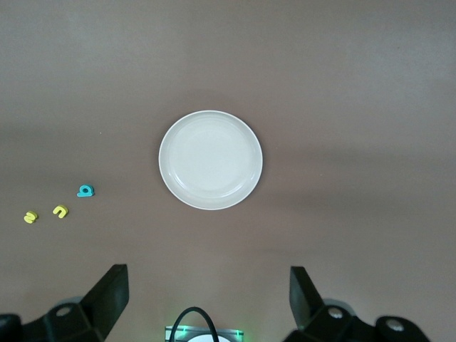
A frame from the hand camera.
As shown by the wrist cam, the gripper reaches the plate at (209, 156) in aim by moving up.
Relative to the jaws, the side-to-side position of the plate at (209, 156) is 2.5 cm left.
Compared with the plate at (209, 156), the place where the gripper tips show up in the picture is lower.
